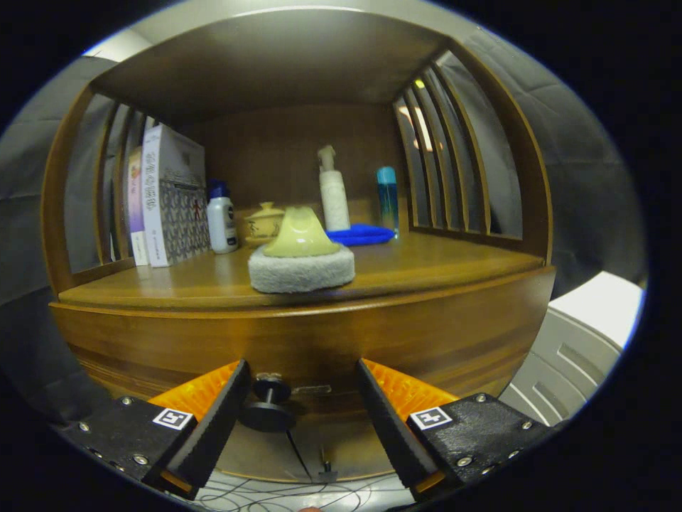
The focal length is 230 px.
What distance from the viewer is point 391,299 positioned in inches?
5.68

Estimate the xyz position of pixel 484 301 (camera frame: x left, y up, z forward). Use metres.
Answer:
(-0.111, -0.037, 0.150)

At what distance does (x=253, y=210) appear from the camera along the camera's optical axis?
44.5 cm

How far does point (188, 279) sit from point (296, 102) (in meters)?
0.485

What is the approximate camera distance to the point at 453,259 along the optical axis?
8.19 inches

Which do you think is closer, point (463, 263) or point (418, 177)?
point (463, 263)

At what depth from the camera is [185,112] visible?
31.9cm

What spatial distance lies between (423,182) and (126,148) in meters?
0.557

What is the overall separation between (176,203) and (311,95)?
0.378 meters

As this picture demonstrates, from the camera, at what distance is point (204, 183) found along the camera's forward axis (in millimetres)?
378

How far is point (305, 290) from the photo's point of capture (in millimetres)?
145

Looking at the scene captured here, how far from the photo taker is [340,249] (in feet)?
0.550

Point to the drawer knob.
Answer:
(268, 405)

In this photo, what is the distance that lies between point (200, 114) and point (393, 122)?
442mm

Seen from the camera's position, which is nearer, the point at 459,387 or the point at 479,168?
the point at 459,387

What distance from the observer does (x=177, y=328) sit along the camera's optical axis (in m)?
0.120

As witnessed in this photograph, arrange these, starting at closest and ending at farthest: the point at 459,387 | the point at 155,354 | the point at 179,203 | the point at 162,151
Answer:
the point at 155,354, the point at 459,387, the point at 162,151, the point at 179,203

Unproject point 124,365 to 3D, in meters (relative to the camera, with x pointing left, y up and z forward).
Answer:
(0.186, -0.113, 0.113)
